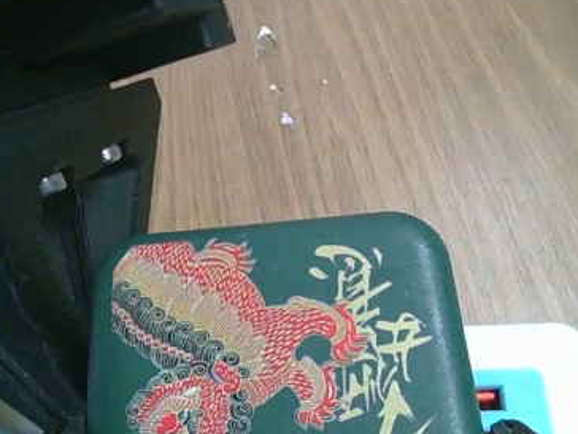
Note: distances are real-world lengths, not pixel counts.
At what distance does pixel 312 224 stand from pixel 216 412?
1.21 inches

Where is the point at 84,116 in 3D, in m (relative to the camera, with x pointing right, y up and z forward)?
(-0.037, 0.018, 0.114)

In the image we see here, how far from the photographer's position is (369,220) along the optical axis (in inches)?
3.74

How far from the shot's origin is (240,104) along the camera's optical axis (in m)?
0.223

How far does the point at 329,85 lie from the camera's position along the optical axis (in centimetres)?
22.5

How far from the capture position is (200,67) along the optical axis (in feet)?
0.757

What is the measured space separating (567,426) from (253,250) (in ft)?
0.318

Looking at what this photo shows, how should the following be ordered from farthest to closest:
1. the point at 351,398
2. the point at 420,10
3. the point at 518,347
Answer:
the point at 420,10 > the point at 518,347 > the point at 351,398

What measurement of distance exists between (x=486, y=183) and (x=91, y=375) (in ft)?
0.503

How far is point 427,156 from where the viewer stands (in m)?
0.211

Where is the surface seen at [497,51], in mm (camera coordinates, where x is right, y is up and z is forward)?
(76, 60, 229)

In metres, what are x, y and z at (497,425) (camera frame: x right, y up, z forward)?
(0.029, -0.029, 0.086)

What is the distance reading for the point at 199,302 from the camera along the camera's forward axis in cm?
9.1

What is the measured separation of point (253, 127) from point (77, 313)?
11.6cm

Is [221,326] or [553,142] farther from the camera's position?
[553,142]

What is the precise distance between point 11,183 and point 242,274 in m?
0.038

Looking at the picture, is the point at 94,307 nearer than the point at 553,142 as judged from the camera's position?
Yes

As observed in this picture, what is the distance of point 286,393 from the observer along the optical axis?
0.276 ft

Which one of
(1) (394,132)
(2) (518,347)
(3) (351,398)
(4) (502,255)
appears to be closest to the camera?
(3) (351,398)

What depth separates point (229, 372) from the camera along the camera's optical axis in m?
0.086

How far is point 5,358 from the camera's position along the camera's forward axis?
0.374 ft

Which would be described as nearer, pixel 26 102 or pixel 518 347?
pixel 26 102
